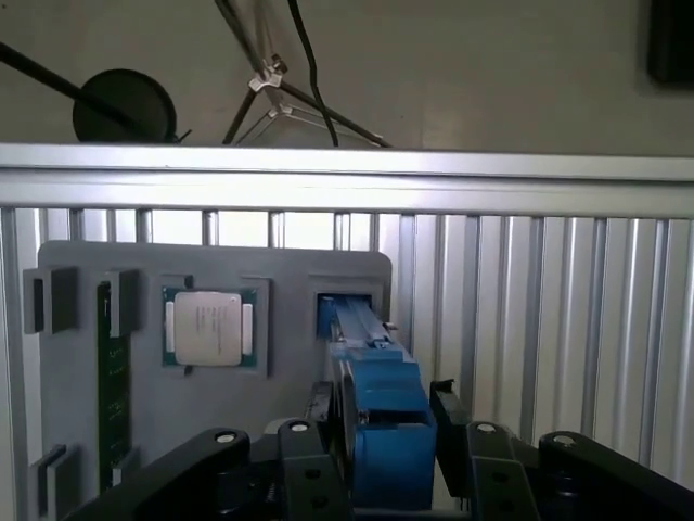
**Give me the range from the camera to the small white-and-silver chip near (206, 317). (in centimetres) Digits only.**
23.8

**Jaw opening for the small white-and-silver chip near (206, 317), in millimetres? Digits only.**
43

